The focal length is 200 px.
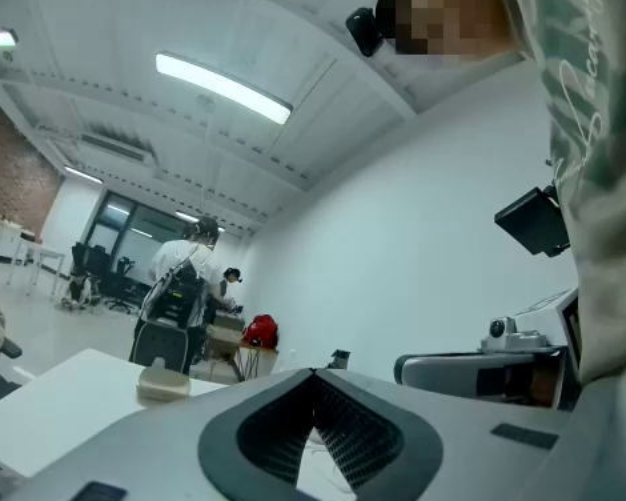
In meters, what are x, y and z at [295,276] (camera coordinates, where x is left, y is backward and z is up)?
(0.182, -2.019, -0.262)

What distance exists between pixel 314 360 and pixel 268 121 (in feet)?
7.853

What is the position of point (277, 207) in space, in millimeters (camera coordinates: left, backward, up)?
(648, -3694, 807)

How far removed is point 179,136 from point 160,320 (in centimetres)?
263.8

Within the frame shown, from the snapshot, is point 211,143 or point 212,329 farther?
point 211,143

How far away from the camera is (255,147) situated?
2.482 m

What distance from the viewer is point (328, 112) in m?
1.803

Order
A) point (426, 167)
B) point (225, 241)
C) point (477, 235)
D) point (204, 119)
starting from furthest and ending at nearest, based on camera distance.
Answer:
point (225, 241) > point (204, 119) > point (426, 167) > point (477, 235)

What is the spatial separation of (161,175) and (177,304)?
3508 mm

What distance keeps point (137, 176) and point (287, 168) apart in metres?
3.268

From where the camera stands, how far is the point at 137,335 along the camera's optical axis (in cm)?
98.0

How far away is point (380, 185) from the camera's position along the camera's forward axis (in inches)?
59.33

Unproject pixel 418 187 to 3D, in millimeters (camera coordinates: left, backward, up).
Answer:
(-651, -1161, 404)

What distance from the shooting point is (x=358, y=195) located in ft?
5.587

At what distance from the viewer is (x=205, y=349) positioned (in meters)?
2.768

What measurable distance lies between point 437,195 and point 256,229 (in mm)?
3973

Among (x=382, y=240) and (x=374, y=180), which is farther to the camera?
(x=374, y=180)

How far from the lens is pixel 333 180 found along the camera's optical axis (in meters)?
2.303

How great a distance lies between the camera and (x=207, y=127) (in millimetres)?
2223

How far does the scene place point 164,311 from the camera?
104.5 centimetres

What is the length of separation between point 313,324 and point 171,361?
1045 millimetres

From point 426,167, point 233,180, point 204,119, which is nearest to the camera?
point 426,167

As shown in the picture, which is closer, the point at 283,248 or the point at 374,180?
the point at 374,180
